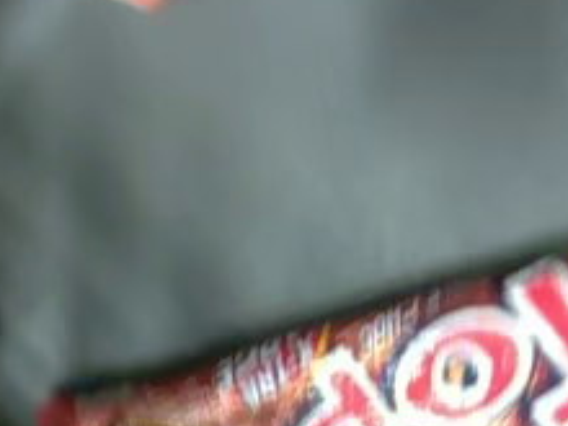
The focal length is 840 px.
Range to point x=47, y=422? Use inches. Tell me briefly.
The camera sees point x=47, y=422 at a depth of 9.0in.
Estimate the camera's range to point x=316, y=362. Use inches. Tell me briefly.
Looking through the camera, point x=316, y=362 is about 7.7in away.
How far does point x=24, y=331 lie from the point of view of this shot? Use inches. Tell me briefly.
Seen from the camera, point x=24, y=331 lies at a depth of 9.3in.
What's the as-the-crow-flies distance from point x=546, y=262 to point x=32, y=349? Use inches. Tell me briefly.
As the crow flies, point x=546, y=262 to point x=32, y=349 is 5.6in.
